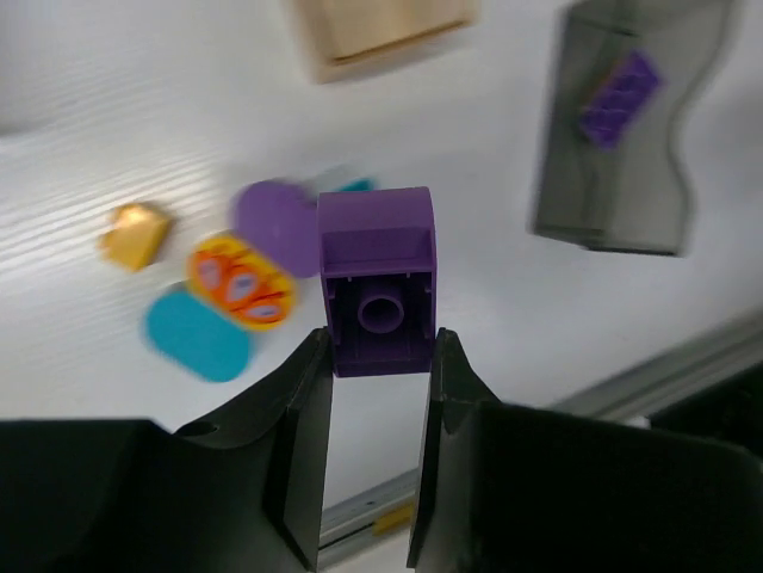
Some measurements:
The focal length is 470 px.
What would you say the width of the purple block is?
0.031 metres
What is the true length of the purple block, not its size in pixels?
0.055 metres
